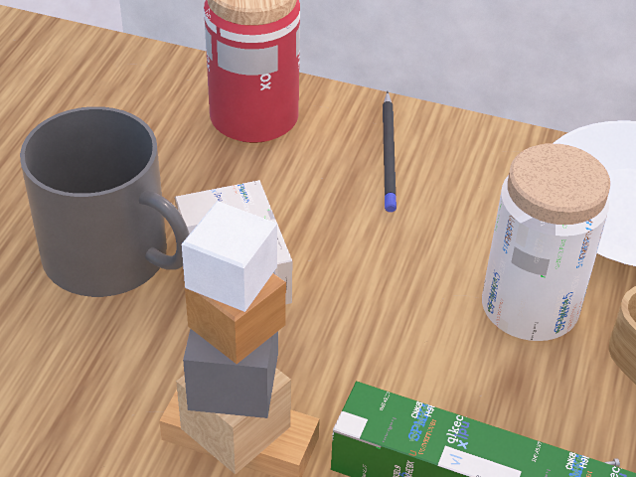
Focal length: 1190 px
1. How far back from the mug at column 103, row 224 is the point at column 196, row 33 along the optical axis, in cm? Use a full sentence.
Relative to the mug at column 103, row 224, the point at column 196, row 33 is further back by 64.3 centimetres.
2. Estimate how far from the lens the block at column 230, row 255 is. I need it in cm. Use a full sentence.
From the viewpoint of this photo, the block at column 230, row 255 is 60.4 centimetres away.
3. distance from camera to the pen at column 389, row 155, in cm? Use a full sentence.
The pen at column 389, row 155 sits 93.3 centimetres from the camera.
